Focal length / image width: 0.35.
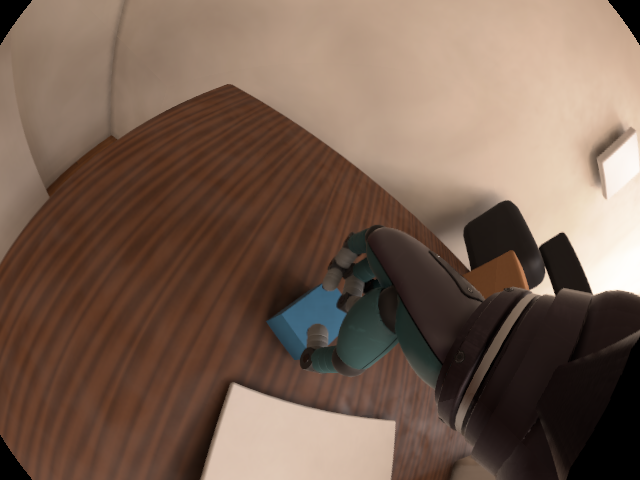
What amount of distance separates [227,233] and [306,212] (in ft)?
0.403

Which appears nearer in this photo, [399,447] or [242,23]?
[399,447]

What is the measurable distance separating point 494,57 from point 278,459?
0.903m

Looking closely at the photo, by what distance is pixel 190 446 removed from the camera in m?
0.111

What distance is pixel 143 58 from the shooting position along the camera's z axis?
52.0cm

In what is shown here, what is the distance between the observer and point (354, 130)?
25.94 inches

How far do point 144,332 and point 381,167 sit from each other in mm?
767

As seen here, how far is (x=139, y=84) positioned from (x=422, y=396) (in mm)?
1416

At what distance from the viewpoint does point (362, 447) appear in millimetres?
174

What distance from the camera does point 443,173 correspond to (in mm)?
674

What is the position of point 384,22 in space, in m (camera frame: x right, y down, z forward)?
(0.172, -0.580, 0.384)

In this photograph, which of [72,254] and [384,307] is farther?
[72,254]

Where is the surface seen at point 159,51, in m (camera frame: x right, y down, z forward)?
(-0.636, -0.747, 0.504)

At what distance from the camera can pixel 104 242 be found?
0.148m

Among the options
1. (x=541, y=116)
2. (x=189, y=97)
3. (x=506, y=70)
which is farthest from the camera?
(x=189, y=97)

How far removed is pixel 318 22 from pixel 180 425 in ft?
2.718

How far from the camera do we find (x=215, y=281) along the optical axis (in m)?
0.204

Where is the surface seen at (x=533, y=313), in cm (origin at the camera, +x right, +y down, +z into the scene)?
(6.0, 2.1, 4.1)

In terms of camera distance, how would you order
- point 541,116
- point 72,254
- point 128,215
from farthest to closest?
point 541,116, point 128,215, point 72,254

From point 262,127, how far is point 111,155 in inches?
10.17

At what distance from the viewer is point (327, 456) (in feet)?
0.496

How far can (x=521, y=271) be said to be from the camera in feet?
1.032

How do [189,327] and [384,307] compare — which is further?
[189,327]
